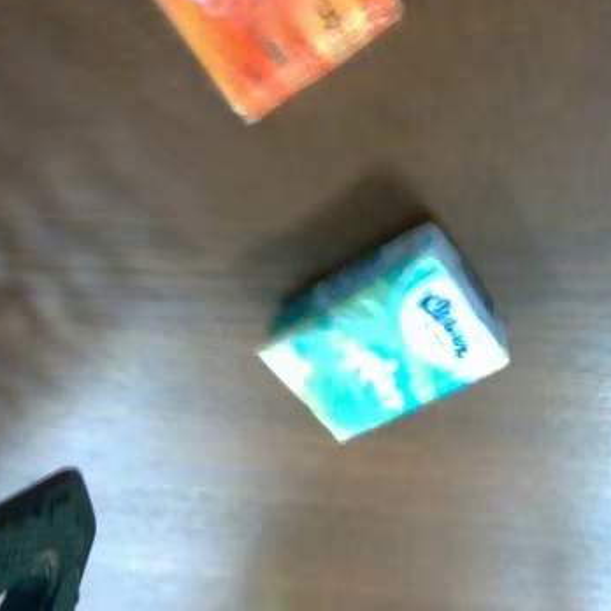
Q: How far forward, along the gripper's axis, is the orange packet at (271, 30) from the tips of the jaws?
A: The orange packet at (271, 30) is 9.3 cm ahead.
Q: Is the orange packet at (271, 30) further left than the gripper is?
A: Yep
